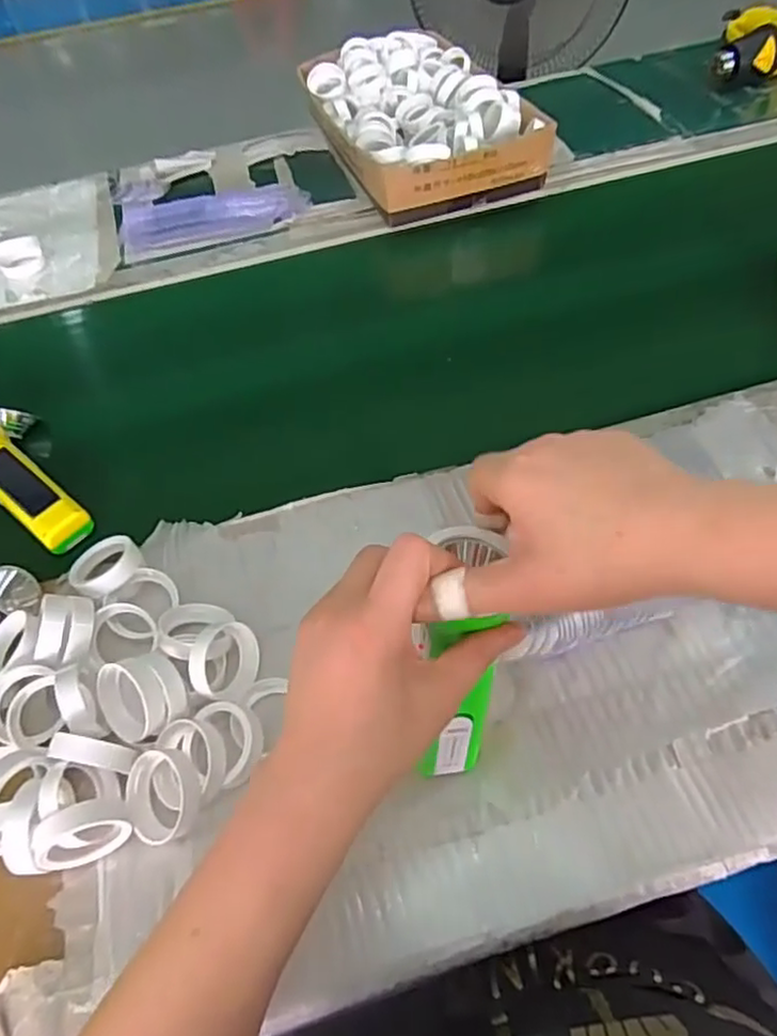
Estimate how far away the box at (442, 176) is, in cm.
83.9
